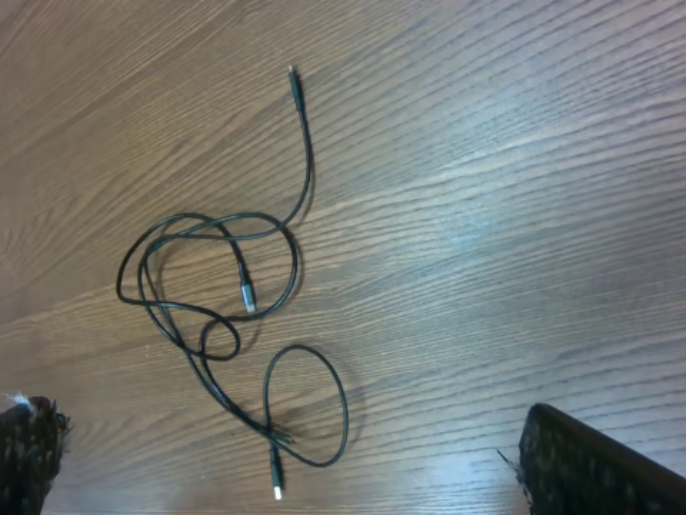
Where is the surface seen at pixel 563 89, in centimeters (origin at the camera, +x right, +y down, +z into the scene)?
(16.0, -12.2, 35.2)

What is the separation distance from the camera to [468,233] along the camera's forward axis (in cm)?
38.7

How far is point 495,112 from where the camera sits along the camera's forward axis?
1.211 feet

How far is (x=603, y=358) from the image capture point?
14.26 inches

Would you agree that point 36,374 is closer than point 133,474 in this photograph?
No

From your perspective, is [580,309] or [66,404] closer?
[580,309]

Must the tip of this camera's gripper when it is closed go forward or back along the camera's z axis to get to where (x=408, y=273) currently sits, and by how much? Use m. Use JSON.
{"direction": "forward", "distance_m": 0.313}

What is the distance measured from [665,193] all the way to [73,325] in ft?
2.066

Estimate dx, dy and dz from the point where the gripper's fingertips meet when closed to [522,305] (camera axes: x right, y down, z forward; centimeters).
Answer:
(14.9, 0.3, 28.4)

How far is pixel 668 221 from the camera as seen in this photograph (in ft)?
1.112

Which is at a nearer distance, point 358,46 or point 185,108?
point 358,46

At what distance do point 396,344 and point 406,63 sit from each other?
0.784 feet

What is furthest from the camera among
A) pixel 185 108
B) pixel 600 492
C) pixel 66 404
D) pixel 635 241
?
pixel 66 404

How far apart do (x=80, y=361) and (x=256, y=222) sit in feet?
1.079

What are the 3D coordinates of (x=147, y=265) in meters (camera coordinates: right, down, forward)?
(-0.224, 0.009, 0.514)

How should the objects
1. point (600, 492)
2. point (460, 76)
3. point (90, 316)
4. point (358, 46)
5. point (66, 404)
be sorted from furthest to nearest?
point (66, 404) > point (90, 316) > point (358, 46) > point (460, 76) > point (600, 492)

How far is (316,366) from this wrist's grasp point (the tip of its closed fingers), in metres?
0.363

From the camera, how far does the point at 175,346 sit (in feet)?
1.679

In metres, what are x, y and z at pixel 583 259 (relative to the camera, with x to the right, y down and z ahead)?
(0.177, 0.002, 0.360)

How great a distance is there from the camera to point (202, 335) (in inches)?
19.54

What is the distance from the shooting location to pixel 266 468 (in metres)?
0.485

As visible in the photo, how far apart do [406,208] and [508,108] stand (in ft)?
0.355

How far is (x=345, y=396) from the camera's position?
443 millimetres

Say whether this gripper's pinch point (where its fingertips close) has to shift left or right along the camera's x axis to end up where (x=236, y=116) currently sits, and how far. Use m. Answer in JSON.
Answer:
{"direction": "left", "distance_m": 0.096}

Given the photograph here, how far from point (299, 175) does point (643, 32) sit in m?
0.275

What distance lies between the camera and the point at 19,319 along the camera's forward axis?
24.08 inches

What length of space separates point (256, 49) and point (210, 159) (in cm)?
11.6
